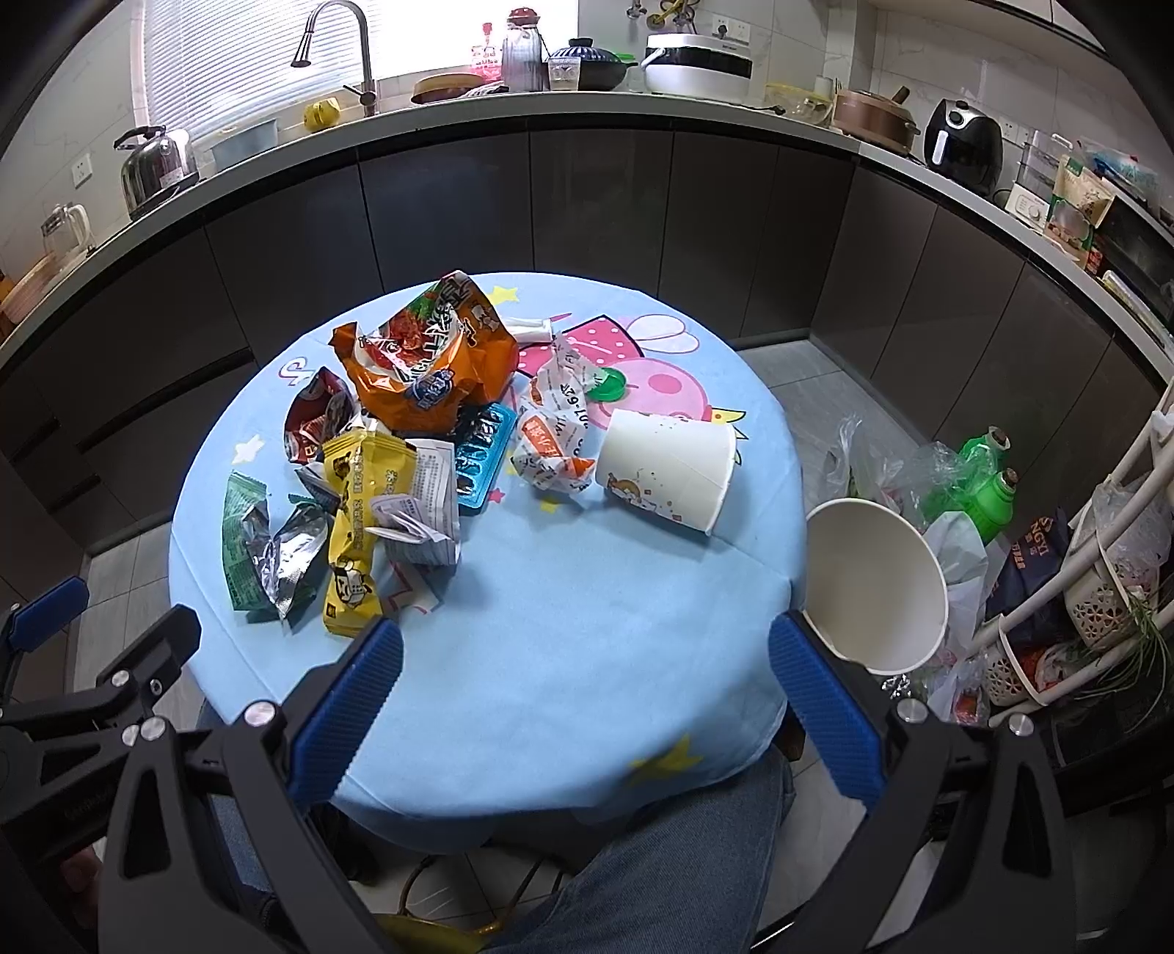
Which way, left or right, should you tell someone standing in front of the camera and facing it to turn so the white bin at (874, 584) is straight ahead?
Left.

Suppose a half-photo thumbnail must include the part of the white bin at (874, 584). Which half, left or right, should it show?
Right.

